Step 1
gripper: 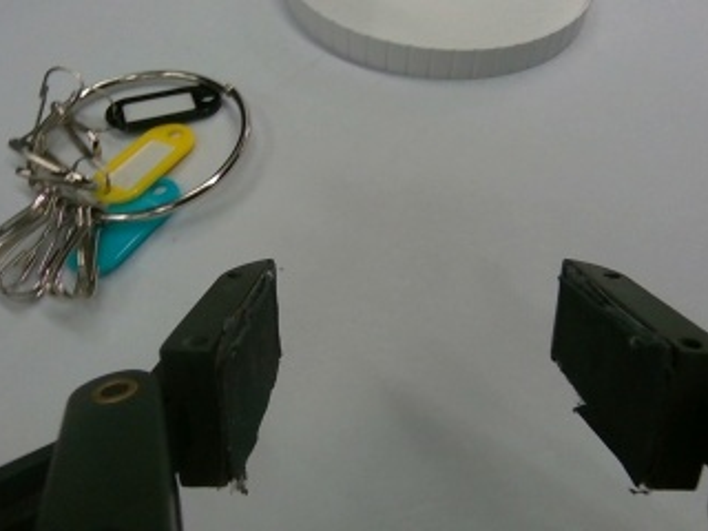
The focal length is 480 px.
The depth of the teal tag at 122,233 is 7 inches.
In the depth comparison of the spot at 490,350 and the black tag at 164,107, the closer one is the spot at 490,350.
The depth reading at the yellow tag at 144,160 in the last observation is 8 inches.
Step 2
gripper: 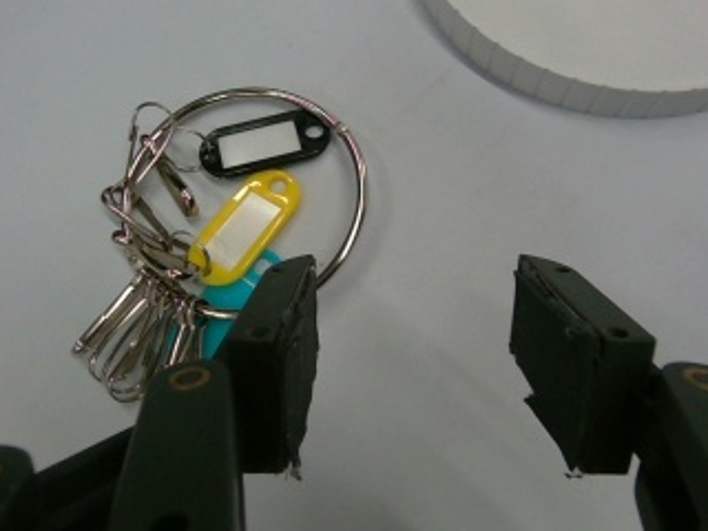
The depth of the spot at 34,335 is 7 inches.
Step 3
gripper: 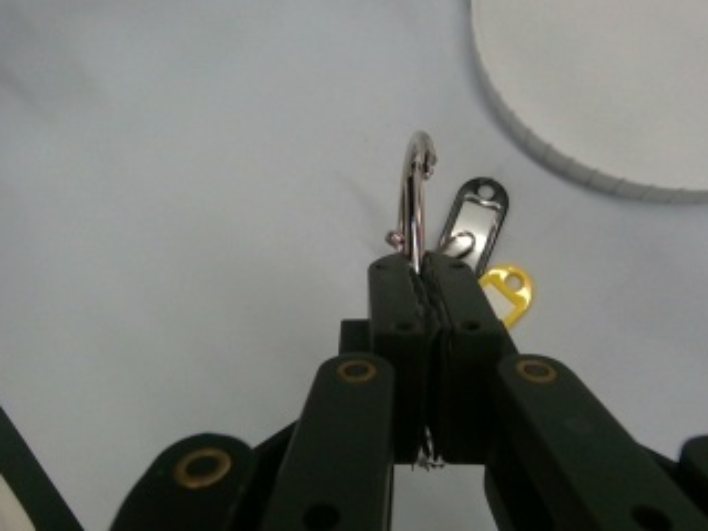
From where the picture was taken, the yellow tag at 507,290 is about 8 inches away.
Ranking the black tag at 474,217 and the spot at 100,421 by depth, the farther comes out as the spot at 100,421.
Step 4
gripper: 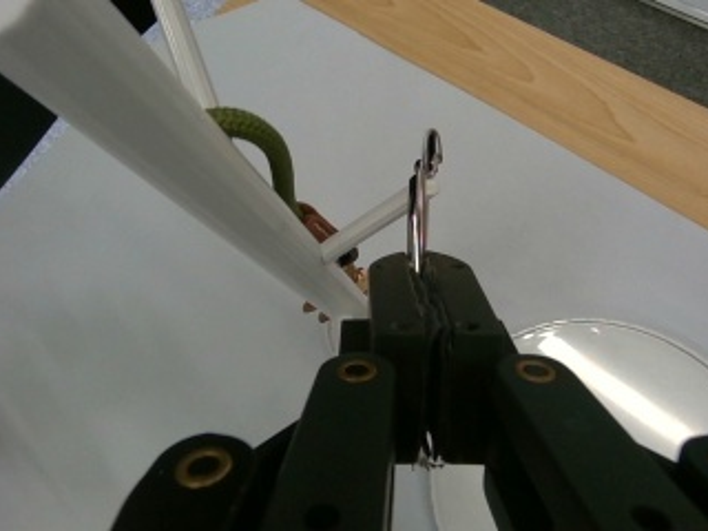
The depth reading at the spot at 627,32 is 42 inches.
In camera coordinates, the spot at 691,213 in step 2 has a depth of 6 inches.
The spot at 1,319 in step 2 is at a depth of 7 inches.
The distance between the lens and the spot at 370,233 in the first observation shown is 7 inches.
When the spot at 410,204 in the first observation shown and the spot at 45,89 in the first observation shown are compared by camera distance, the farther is the spot at 45,89 in the first observation shown.
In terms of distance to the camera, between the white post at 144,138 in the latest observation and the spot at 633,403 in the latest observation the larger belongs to the spot at 633,403 in the latest observation.
